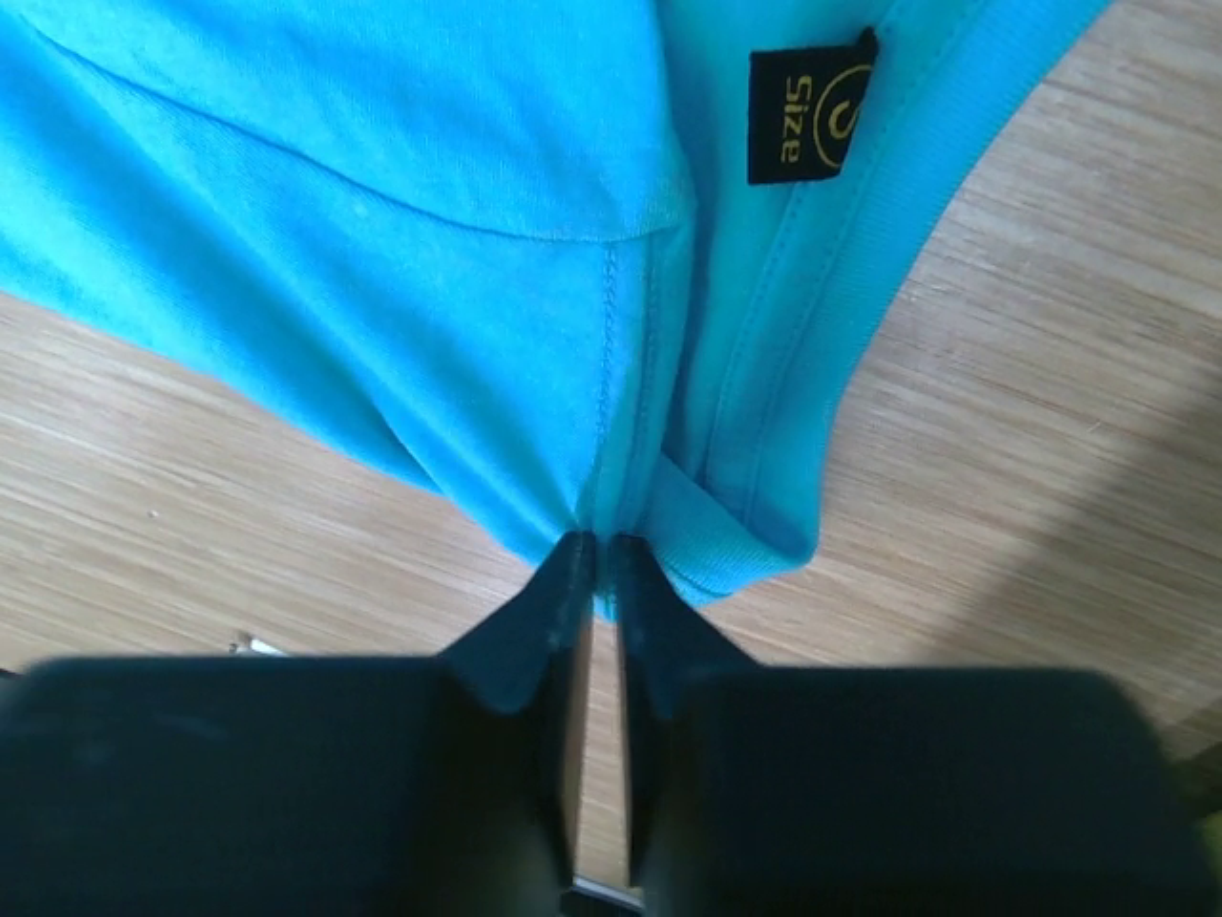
Input: Please check if the small dark label's width goes beyond 1.1 inches. (yes/no)
Output: no
Input: Checking: how far is the small dark label from my camera right now?
Output: 4.0 inches
Input: How much is the distance from the small dark label seen at (x=808, y=90) to the turquoise cloth seen at (x=464, y=234)?
Output: 2.3 inches
Input: Find the depth of the turquoise cloth.
Output: 5.0 inches
